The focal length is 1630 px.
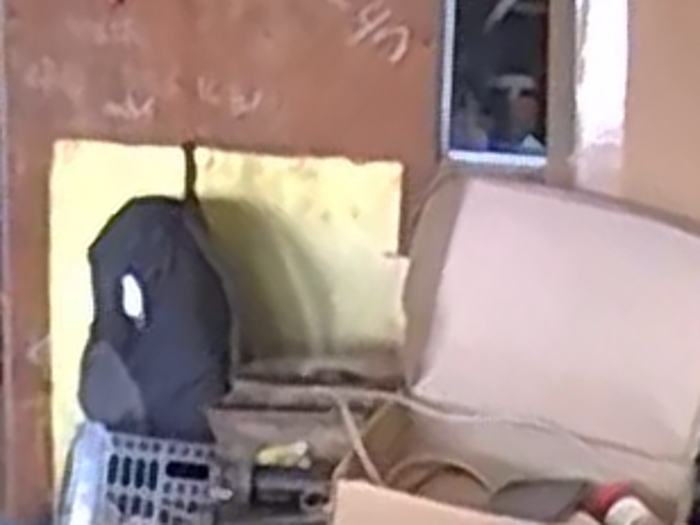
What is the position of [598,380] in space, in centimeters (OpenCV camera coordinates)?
(21.8, 10.4, 142.4)

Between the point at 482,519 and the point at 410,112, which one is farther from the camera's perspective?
the point at 410,112

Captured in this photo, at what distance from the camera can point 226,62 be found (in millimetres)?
2141

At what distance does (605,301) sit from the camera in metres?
1.422

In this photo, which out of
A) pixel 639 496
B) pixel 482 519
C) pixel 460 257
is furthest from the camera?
pixel 460 257

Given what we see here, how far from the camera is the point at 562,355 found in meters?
1.446

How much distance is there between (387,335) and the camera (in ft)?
7.254

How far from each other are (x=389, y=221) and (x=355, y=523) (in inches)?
35.86

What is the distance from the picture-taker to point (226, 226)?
2.296m

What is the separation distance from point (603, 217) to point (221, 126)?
2.813 ft

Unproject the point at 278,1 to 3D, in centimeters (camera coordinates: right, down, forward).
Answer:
(-9.1, -33.6, 211.3)

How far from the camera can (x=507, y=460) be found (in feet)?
4.659

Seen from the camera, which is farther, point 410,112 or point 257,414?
point 410,112

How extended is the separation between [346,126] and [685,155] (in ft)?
1.541

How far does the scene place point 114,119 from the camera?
2.181m

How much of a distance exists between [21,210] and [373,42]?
1.777ft

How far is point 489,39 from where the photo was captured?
254.7 centimetres

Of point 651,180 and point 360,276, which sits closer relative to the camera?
point 651,180

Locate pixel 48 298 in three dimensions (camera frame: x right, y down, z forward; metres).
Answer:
(-0.402, 0.049, 2.222)

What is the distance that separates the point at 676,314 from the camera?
1375mm

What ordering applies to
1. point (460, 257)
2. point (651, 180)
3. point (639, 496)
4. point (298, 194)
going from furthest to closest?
point (298, 194) → point (651, 180) → point (460, 257) → point (639, 496)

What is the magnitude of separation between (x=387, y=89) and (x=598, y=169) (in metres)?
0.699

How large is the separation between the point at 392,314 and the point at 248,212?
0.801 ft
